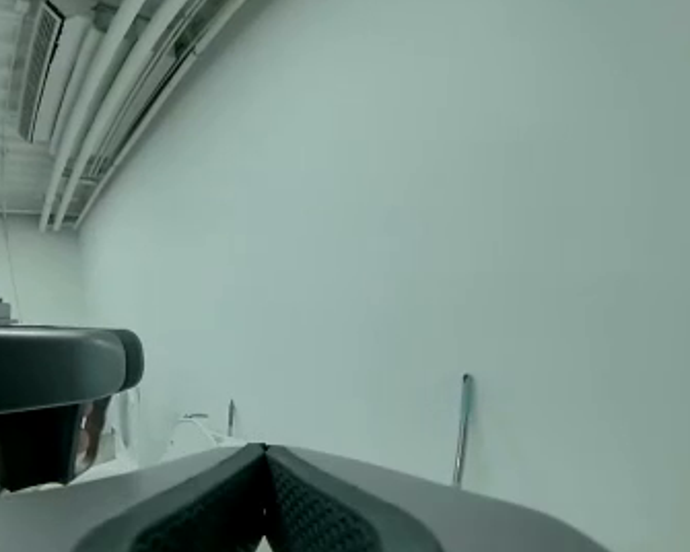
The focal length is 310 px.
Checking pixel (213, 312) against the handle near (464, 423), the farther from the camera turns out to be pixel (213, 312).
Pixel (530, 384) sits 0.66 m from the camera.
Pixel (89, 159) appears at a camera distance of 1.81 m.
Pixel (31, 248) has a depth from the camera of 2.30 m.
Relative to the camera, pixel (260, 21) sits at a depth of 1.10 m.
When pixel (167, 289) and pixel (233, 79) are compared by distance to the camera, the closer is pixel (233, 79).
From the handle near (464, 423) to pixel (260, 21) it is 1.62 m.
